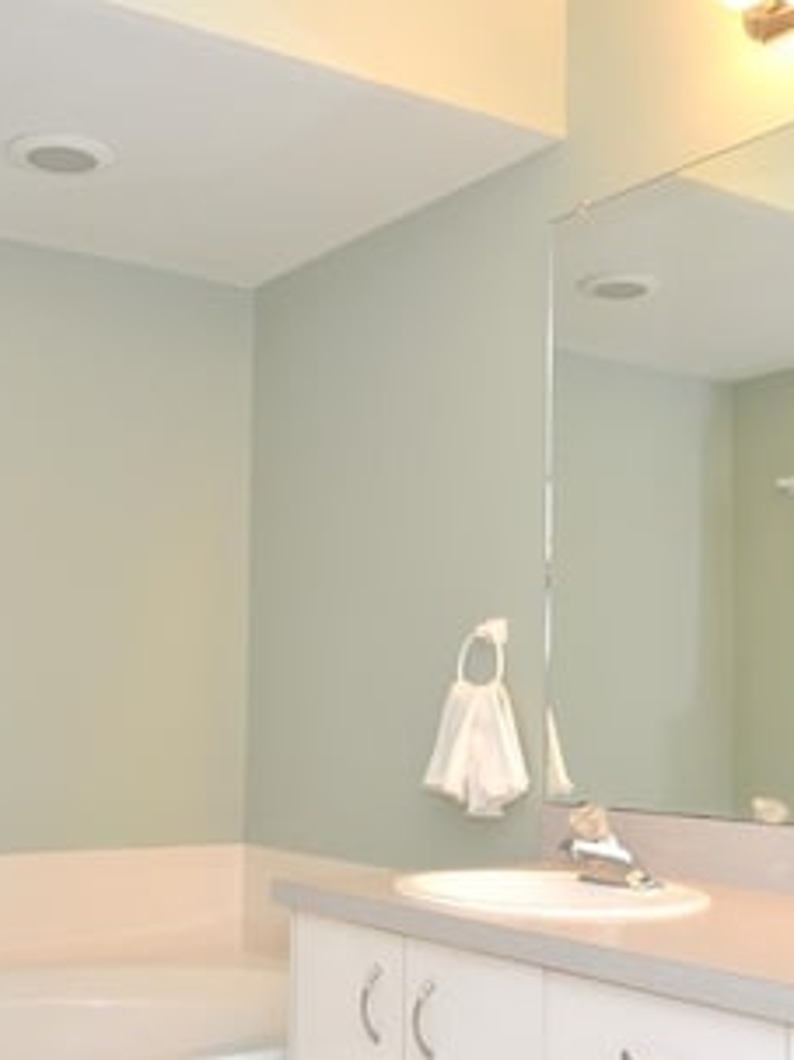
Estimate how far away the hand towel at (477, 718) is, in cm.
283.8
